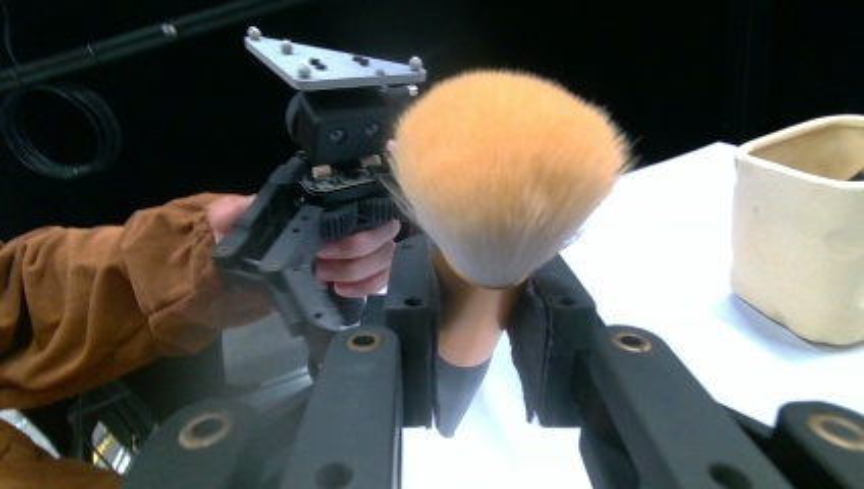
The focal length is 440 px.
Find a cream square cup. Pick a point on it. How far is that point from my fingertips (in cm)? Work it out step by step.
Where the fingertips would meet: at (466, 269), depth ≈ 11.2 cm
Cream square cup: at (814, 237), depth ≈ 23.2 cm
Forward = object depth − fingertip depth = 23.2 − 11.2 = 12.0 cm
Right of the fingertips ≈ 19.3 cm
Down from the fingertips ≈ -1.0 cm
Straight-line distance = √(forward² + right² + down²) = √(12.0² + 19.3² + (-1.0)²) = 22.7 cm
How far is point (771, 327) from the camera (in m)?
0.28
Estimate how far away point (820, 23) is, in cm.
85.9
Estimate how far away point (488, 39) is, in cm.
83.1
